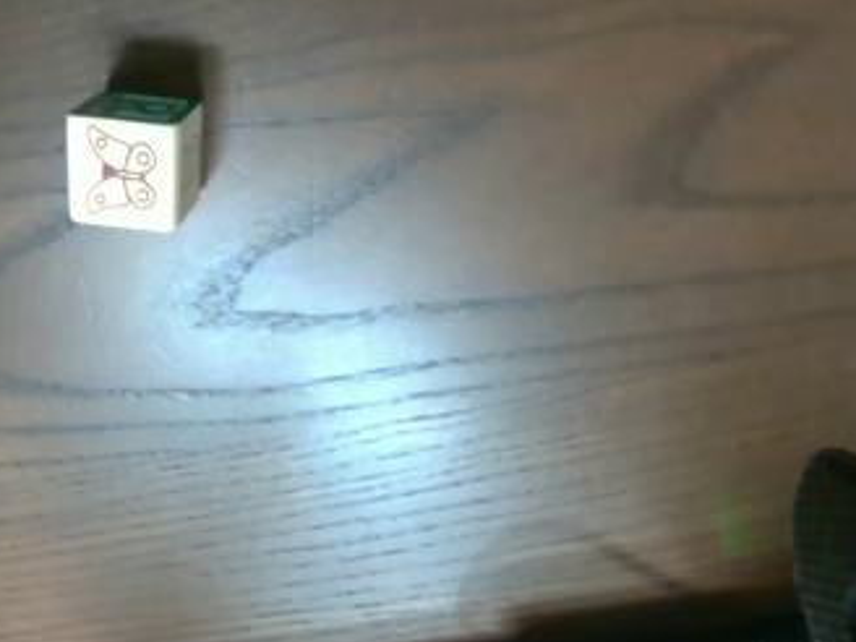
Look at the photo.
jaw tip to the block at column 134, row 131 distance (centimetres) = 15
